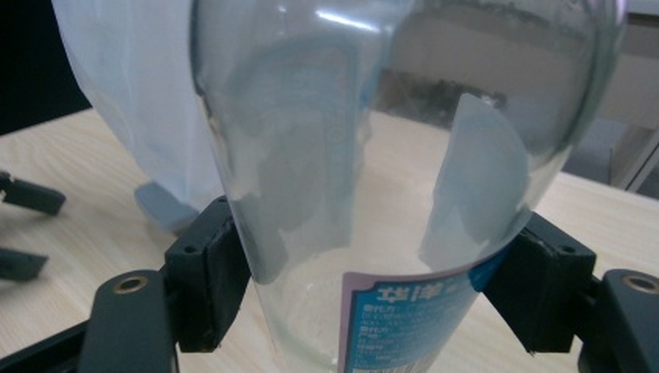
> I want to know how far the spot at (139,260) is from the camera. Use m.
0.275 m
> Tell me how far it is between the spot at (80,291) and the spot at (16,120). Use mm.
1040 mm
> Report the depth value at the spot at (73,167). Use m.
0.377 m
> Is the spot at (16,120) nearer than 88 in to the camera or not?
yes
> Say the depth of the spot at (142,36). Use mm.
174 mm
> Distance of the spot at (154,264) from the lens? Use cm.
27.3 cm
